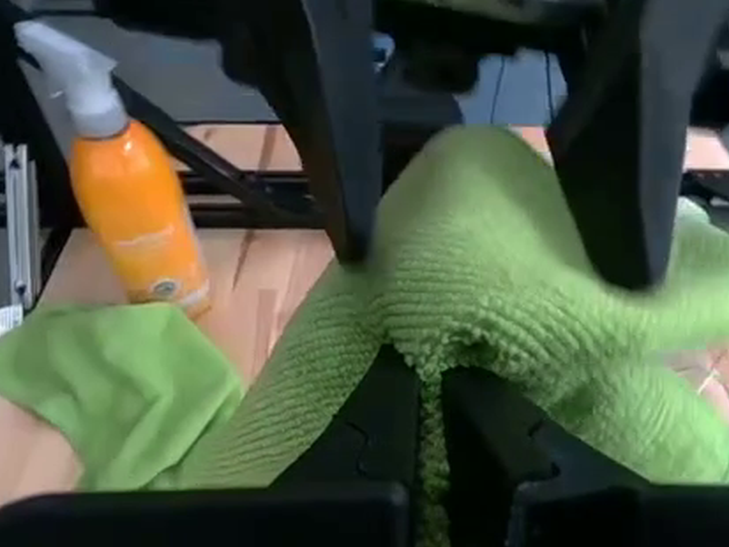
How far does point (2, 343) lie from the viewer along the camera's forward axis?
1.660 feet

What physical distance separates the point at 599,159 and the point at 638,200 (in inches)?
0.65

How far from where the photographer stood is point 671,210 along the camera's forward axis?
9.9cm

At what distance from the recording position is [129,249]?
0.460 metres

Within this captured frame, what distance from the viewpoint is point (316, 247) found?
23.74 inches

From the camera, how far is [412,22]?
15.4 centimetres

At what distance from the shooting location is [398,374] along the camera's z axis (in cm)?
9.0

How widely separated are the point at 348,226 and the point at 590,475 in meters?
0.049

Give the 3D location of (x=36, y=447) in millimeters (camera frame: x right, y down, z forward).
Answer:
(-261, 138, 459)

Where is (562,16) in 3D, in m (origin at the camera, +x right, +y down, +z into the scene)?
(0.049, -0.064, 0.140)

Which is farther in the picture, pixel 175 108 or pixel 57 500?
pixel 175 108

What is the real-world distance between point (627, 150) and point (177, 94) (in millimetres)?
2398

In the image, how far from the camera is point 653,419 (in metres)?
0.105

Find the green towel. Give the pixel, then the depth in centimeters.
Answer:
(419, 336), 9.5 centimeters

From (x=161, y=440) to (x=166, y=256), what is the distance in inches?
5.75

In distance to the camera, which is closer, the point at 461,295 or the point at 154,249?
the point at 461,295

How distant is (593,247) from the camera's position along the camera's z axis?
11.1cm

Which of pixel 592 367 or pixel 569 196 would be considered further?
pixel 569 196
